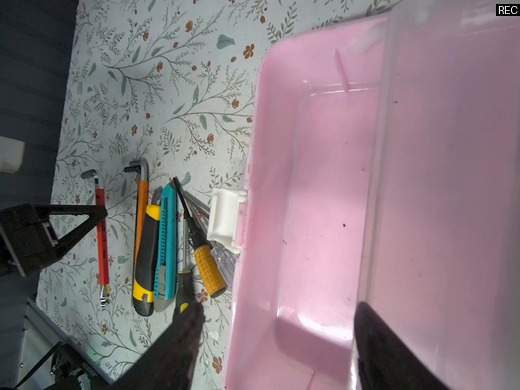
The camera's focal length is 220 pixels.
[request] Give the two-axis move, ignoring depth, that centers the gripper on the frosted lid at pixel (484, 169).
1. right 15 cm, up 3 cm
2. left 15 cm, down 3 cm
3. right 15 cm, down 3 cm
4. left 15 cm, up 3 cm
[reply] 1
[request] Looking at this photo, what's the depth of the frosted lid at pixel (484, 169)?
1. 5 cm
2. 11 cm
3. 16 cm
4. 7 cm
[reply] 3
